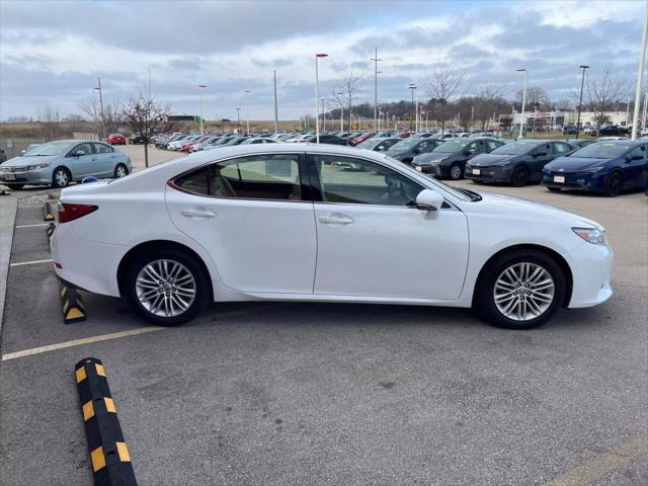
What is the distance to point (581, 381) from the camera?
146 inches

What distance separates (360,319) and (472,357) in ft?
3.82

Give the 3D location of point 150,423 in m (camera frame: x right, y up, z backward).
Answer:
(-1.05, -1.10, -3.16)

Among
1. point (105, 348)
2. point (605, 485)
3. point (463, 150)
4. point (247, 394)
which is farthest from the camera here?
point (463, 150)

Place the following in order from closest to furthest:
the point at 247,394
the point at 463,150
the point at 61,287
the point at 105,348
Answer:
the point at 247,394 → the point at 105,348 → the point at 61,287 → the point at 463,150

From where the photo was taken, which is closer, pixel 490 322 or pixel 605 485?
pixel 605 485

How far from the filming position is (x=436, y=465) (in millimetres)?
2781

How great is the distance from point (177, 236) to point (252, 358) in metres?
1.23

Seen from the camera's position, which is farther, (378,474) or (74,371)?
(74,371)

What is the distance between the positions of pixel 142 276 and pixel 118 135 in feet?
207

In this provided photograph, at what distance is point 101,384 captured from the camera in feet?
11.6

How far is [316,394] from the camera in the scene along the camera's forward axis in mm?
3508

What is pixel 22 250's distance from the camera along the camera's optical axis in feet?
25.8

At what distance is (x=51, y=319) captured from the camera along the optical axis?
16.1 ft

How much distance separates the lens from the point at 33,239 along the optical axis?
8688 mm

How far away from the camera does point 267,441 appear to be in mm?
2982

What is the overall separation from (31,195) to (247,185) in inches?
505

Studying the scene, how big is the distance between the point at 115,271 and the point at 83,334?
2.06 ft

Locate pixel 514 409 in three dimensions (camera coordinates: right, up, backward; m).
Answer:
(1.22, -1.07, -3.33)

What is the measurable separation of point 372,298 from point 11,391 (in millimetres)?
2770

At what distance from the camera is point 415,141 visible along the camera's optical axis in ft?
74.0

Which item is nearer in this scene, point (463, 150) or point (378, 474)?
point (378, 474)

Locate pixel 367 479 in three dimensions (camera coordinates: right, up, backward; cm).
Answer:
(22, -121, -266)
